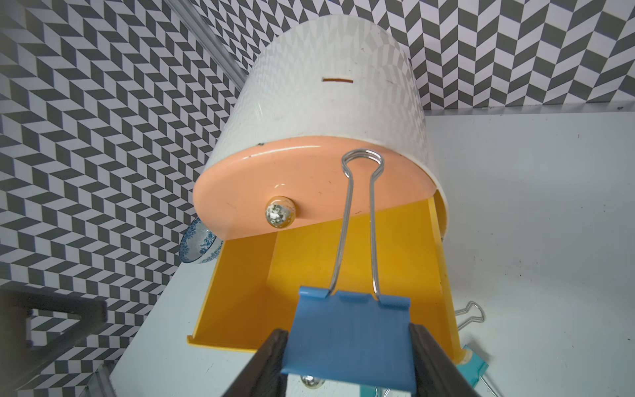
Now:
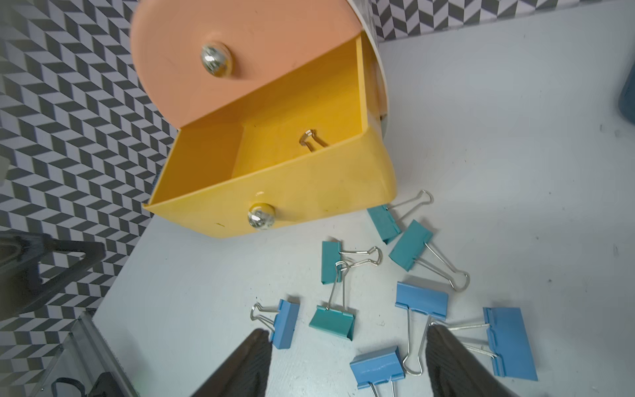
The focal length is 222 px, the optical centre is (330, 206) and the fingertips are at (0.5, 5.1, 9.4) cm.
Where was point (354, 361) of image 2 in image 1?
out of view
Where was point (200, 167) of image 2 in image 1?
[241, 274]
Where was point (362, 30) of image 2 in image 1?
[436, 191]
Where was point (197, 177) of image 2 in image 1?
[237, 287]
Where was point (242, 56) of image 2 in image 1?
[304, 205]
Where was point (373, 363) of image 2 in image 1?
out of view
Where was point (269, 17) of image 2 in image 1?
[341, 184]
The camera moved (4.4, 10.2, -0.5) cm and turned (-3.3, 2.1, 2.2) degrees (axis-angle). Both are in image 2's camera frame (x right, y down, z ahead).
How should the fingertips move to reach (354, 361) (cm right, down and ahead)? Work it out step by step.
In image 1: out of view, so can't triangulate
Depth ≈ 22.3 cm
Right of the camera ≈ 2.3 cm
Down from the camera ≈ 14.5 cm
From the fingertips = (right, down, depth) − fingertips = (2.3, 14.5, 22.3) − (0.5, 5.1, 9.4) = (1.8, 9.4, 12.9) cm
Is that point where the fingertips would close? no
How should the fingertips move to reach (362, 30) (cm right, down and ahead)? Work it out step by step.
In image 1: (436, 191)
Lens distortion: small
Without the rotation = (436, 191) rotated by (3.3, -2.1, -2.2) degrees = (426, 175)
Disparity in y = 175 − 30 = 145 px
Pixels from centre = 175 − 206 = -31 px
Depth = (focal length × move down − pixels from centre × move ahead) / disparity = (222 × 10.2 − (-31) × (-0.5)) / 145 = (2264.4 − 15.5) / 145 = 2248.9 / 145 = 15.5 cm
Right of the camera ≈ 2.2 cm
Down from the camera ≈ -11.5 cm
From the fingertips = (right, down, depth) − fingertips = (2.2, -11.5, 15.5) − (0.5, 5.1, 9.4) = (1.7, -16.6, 6.1) cm
Is that point where the fingertips would close? no
